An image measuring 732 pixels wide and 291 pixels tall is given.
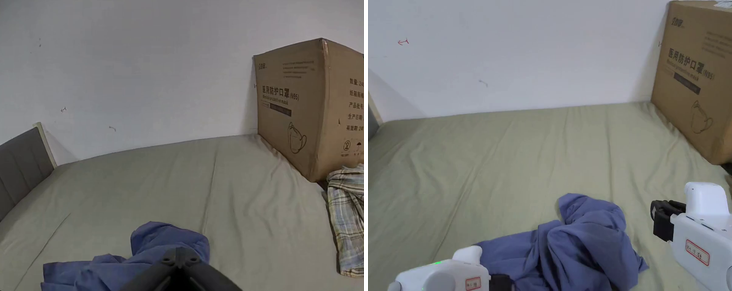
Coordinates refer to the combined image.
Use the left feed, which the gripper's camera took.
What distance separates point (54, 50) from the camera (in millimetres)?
867

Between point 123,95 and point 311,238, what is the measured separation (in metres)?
1.093

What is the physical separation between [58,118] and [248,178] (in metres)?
1.238

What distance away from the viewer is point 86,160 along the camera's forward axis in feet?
3.552

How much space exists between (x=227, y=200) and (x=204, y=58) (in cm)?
79.1

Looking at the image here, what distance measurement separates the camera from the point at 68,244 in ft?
1.248

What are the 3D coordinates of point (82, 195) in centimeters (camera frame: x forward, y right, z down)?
(63.9, -42.5, 19.9)

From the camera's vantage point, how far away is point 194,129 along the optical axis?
1064 millimetres

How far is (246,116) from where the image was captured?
40.66 inches

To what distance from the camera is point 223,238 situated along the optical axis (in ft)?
1.178

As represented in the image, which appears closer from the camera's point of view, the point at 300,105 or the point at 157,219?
the point at 157,219

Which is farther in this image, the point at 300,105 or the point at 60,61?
the point at 60,61

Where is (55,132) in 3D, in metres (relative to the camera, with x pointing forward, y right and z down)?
(1.067, -0.919, -0.133)

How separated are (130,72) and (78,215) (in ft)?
2.651

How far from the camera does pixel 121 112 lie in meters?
1.031

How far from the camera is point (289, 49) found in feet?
1.786

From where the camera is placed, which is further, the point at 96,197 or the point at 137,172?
the point at 137,172

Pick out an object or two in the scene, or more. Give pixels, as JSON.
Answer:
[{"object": "shirt", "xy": [108, 276]}, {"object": "plaid garment", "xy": [357, 215]}]
